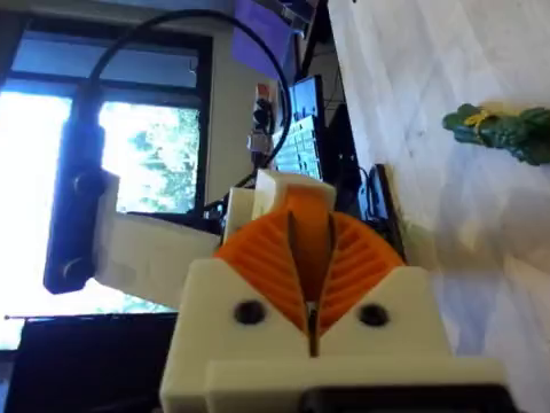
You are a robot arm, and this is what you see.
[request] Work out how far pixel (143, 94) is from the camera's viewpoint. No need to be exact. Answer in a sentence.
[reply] The depth of pixel (143, 94) is 2.9 metres.
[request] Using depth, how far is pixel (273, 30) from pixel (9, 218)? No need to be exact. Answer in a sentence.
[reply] Taking depth into account, pixel (273, 30) and pixel (9, 218) are 1.7 metres apart.
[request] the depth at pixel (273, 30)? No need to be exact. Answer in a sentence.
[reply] The distance from the camera to pixel (273, 30) comes out to 1.7 metres.
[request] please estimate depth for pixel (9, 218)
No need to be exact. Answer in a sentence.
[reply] The depth of pixel (9, 218) is 2.3 metres.
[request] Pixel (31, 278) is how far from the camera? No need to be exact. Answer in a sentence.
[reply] The image puts pixel (31, 278) at a depth of 2.2 metres.
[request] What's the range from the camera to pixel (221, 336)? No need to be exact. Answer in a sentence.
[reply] The distance between the lens and pixel (221, 336) is 0.1 metres.
